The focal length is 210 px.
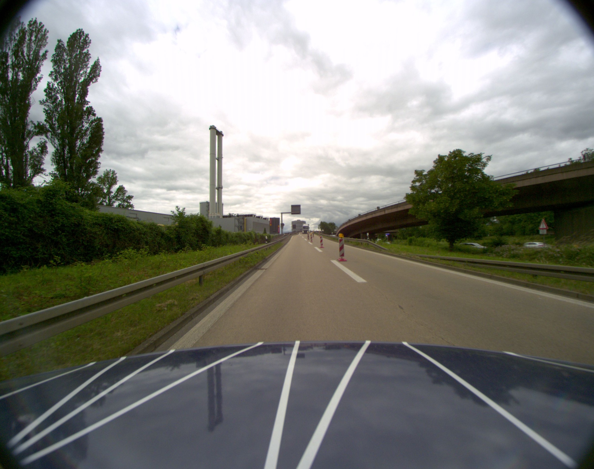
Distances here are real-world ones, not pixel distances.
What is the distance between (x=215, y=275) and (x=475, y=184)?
54.0ft

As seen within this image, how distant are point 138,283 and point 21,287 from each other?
2361mm

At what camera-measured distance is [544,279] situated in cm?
546

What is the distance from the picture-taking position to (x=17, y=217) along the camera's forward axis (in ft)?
22.5

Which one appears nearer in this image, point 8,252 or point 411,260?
point 8,252

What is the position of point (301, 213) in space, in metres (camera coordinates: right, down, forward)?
(0.87, -7.07, 61.92)

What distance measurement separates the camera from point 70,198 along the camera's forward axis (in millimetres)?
8306

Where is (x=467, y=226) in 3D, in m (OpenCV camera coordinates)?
(11.91, -0.71, 14.70)

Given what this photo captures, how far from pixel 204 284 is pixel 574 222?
35.1 m

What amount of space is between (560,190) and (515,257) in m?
19.4

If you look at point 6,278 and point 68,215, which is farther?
point 68,215

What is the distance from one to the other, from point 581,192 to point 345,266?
27553 millimetres

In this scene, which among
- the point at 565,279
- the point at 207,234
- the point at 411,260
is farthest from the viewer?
the point at 207,234

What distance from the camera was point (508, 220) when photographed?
56.7 metres

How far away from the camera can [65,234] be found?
26.9ft

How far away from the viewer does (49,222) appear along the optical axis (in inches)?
308

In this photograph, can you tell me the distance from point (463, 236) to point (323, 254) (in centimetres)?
1002

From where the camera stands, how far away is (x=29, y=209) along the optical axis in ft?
24.1

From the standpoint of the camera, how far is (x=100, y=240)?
31.6ft

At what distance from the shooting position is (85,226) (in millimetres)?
8891

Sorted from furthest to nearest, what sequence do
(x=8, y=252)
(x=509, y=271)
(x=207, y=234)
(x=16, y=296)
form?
(x=207, y=234)
(x=8, y=252)
(x=509, y=271)
(x=16, y=296)

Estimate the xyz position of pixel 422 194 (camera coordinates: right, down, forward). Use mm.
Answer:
(9770, -3364, 16460)

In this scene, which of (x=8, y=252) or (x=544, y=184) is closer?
(x=8, y=252)
